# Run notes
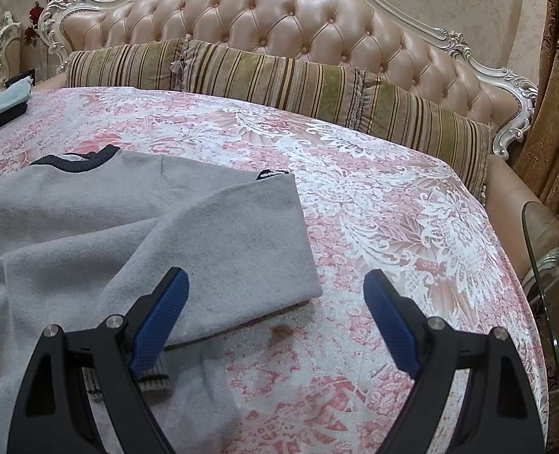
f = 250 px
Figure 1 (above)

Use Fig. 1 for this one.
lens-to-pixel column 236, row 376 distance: 14.0 centimetres.
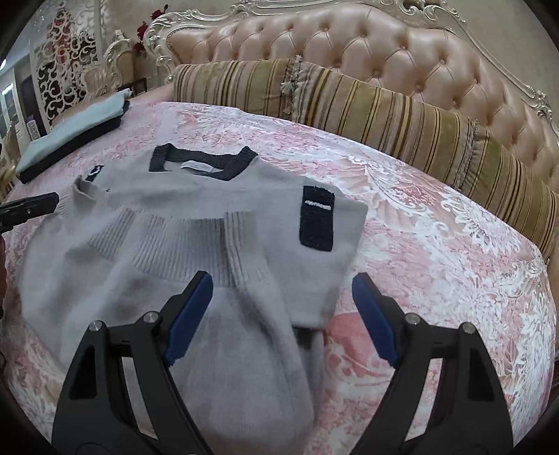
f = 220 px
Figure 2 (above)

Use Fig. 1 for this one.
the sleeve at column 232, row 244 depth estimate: 17.0 centimetres.
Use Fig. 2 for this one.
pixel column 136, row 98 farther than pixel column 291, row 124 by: 33.3 centimetres.
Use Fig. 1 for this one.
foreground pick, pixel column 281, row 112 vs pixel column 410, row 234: Pixel column 410, row 234.
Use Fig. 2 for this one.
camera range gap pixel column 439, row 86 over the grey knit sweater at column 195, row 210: 24.3 centimetres.
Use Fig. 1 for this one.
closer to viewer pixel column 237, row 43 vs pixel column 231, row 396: Pixel column 231, row 396.
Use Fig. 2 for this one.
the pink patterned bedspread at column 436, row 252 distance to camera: 18.2 centimetres.
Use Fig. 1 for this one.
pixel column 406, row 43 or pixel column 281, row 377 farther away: Pixel column 406, row 43.
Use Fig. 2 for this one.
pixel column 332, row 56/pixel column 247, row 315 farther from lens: Pixel column 332, row 56.
